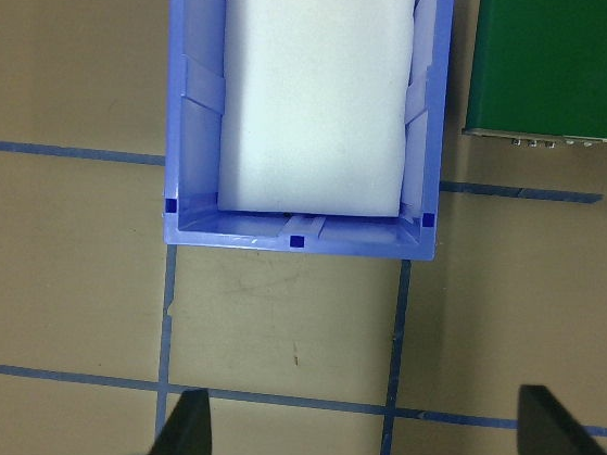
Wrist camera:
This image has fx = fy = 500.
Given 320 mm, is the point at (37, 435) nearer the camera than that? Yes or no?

No

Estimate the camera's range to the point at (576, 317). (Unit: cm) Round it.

49 cm

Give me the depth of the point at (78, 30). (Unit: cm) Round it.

50 cm

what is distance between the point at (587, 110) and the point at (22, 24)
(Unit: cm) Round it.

54 cm

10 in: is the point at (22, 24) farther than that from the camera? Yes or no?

Yes

